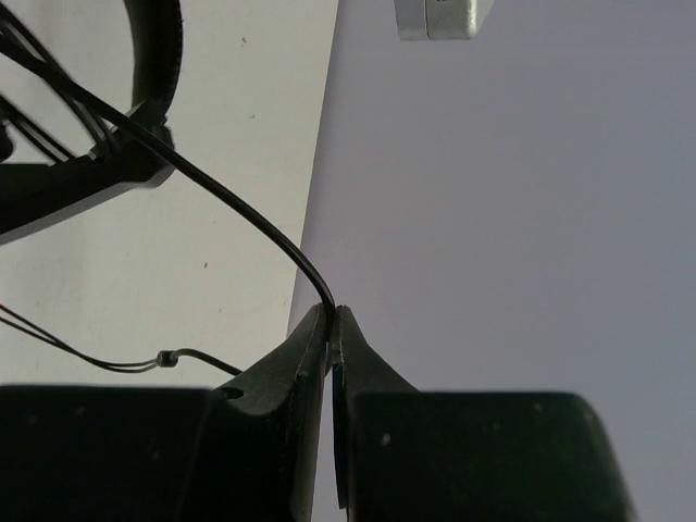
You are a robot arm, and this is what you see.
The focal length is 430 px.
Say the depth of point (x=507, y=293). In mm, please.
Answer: That's 605 mm.
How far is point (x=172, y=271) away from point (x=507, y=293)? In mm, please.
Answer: I'd say 446 mm.
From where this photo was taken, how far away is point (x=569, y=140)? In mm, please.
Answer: The camera is 568 mm from point (x=569, y=140).
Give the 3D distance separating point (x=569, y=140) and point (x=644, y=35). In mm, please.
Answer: About 148 mm apart.
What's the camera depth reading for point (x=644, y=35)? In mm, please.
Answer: About 529 mm.
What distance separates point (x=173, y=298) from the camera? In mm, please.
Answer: Somewhere near 501 mm.
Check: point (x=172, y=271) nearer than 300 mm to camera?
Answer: Nope
